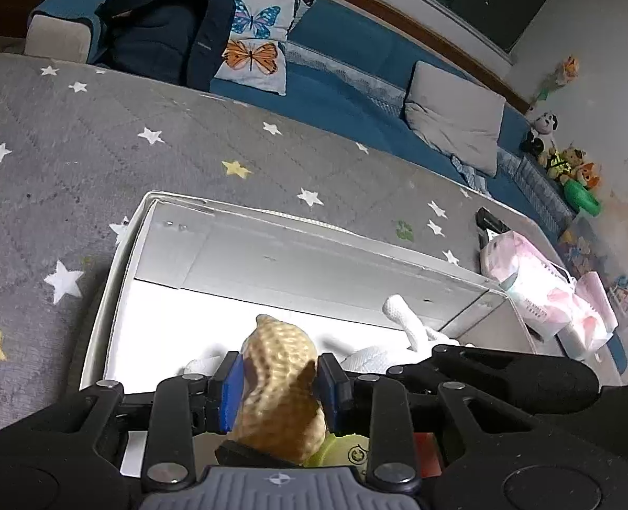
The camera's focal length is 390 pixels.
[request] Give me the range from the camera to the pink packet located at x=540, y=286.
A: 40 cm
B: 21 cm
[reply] A
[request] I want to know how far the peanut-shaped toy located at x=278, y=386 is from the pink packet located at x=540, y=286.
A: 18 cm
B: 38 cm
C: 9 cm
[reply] B
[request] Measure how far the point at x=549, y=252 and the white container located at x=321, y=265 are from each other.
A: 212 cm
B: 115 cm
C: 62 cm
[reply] C
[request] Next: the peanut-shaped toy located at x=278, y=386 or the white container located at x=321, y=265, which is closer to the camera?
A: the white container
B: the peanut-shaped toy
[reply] B
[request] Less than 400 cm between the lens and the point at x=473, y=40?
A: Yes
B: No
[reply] A
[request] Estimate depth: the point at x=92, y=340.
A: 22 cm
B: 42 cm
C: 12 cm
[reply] C
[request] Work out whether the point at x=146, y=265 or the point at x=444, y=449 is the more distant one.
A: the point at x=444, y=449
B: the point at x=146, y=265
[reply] B
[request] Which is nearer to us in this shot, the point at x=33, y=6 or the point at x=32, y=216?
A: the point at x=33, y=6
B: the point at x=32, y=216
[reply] B
